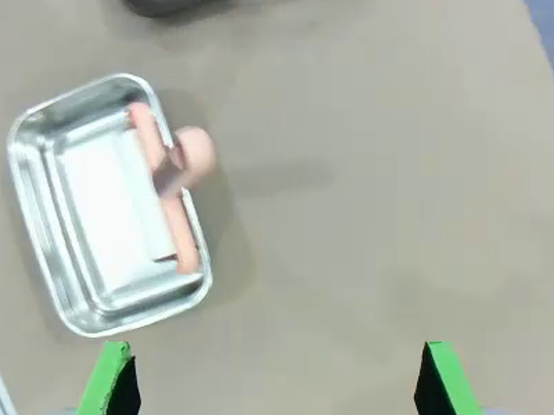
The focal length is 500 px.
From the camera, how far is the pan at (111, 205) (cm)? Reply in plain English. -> The pan at (111, 205) appears at a camera distance of 41.7 cm.
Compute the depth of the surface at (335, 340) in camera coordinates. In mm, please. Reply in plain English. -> In this image, the depth of the surface at (335, 340) is roughly 415 mm.
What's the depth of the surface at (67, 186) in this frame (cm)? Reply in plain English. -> From the viewpoint of this photo, the surface at (67, 186) is 41.6 cm away.
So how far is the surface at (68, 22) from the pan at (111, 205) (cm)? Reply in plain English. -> Going straight from the surface at (68, 22) to the pan at (111, 205) covers 17.9 cm.
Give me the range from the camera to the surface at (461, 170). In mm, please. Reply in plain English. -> From where the picture was taken, the surface at (461, 170) is about 419 mm away.
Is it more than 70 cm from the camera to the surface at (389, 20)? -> No.
